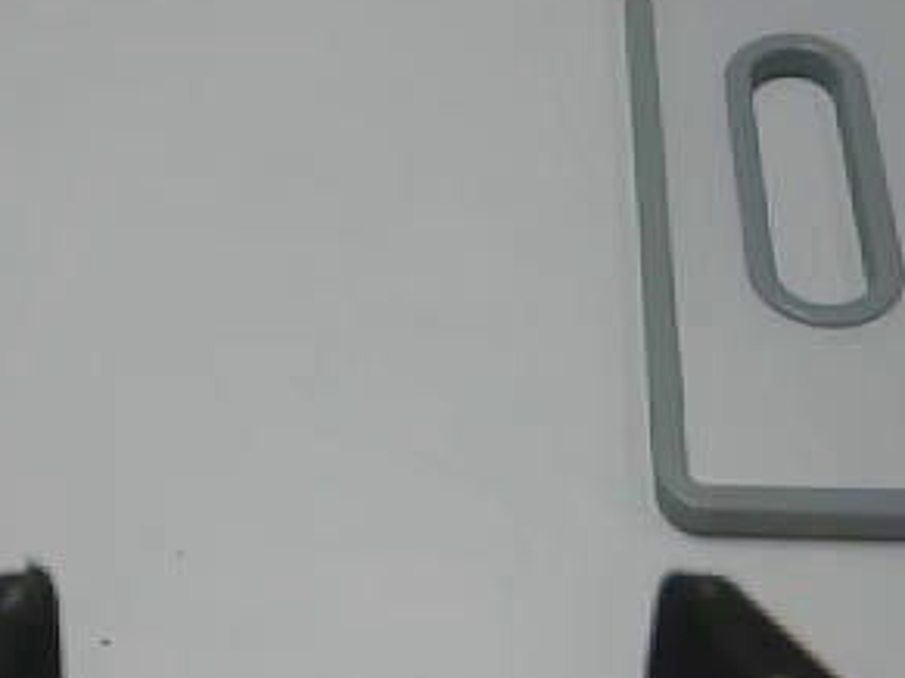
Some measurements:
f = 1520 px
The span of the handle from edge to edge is 42 mm.
